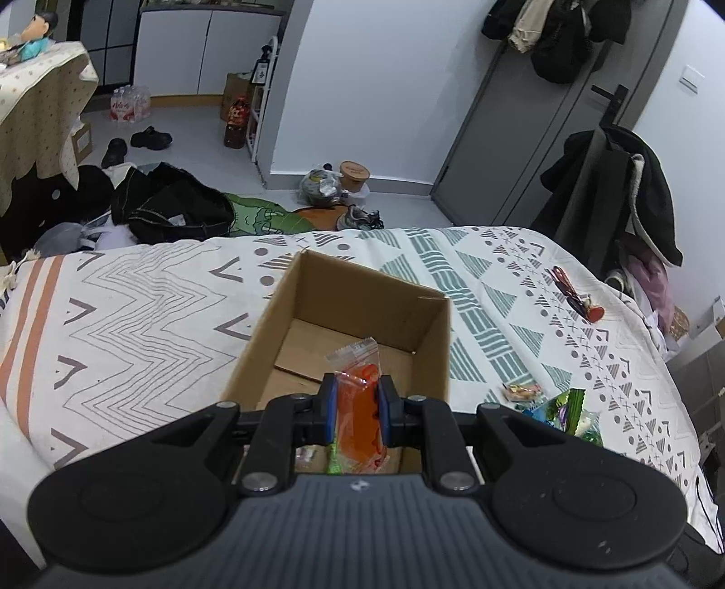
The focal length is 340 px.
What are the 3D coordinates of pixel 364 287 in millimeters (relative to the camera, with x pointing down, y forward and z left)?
(-13, 319, -5)

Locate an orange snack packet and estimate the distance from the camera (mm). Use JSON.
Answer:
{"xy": [360, 415], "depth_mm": 130}

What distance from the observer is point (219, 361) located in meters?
0.30

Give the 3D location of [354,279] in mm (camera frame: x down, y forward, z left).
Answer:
(-20, 315, 4)

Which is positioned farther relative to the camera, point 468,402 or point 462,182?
point 462,182

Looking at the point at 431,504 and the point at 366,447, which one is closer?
the point at 431,504

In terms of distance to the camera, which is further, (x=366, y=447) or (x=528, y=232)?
(x=528, y=232)

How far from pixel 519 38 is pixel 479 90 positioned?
0.43 metres

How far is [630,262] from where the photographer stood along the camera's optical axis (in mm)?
702

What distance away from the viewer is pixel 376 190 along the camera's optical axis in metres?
1.57

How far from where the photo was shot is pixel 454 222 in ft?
5.30

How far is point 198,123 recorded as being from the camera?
1597 mm

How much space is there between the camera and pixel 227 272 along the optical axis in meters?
0.38

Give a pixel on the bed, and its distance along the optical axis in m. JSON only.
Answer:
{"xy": [150, 317], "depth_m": 0.304}

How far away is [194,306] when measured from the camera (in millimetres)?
334

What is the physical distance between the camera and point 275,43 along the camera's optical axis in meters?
1.09

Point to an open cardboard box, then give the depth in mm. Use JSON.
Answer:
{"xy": [435, 326], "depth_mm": 313}

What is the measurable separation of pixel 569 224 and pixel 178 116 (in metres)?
2.09

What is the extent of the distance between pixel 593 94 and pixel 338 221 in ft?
3.71

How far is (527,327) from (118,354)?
53.9cm
